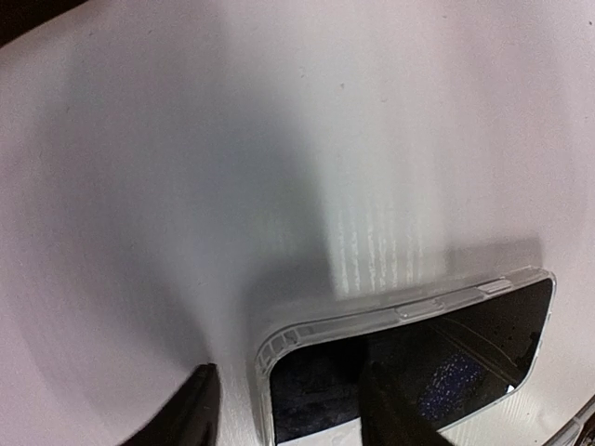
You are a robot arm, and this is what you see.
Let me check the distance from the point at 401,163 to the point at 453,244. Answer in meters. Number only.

0.040

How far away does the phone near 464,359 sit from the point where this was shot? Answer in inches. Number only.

4.4

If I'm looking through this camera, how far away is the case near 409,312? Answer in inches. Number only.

4.2

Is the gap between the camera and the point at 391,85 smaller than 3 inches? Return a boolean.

false

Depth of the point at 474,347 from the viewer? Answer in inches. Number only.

4.4

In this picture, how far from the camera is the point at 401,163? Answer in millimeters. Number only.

99

